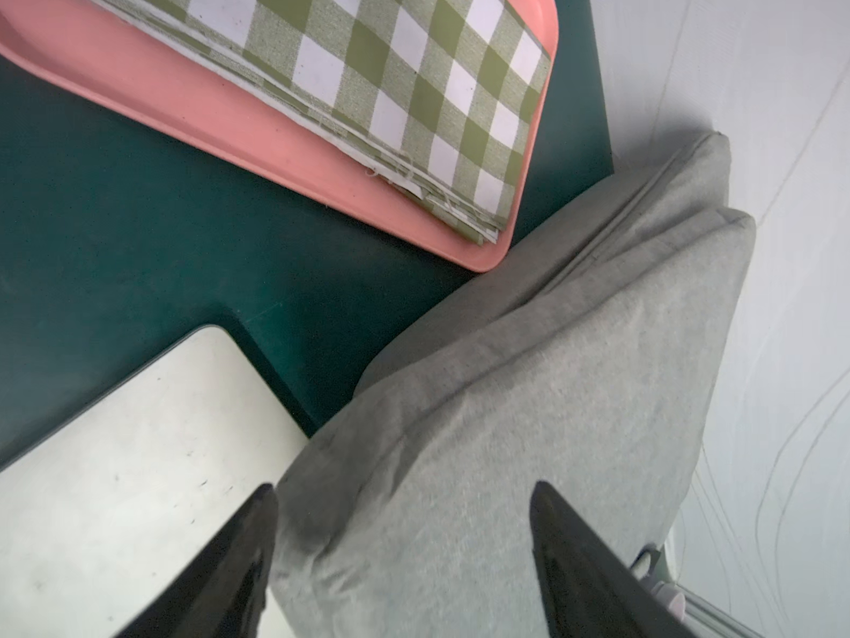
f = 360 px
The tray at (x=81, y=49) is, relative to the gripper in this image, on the left.
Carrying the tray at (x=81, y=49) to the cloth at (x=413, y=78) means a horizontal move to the right in the frame.
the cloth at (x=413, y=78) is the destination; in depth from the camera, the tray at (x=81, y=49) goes farther
